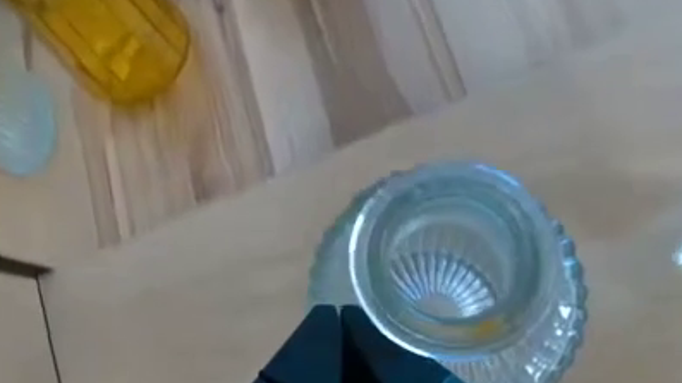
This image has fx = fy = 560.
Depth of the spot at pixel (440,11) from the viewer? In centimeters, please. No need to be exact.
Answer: 29
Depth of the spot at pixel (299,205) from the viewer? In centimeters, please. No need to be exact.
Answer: 22
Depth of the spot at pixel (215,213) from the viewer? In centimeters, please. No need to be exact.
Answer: 23
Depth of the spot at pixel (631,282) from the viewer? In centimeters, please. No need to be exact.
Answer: 20
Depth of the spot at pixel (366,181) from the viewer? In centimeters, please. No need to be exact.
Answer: 22
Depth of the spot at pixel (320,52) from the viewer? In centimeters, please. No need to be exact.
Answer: 30
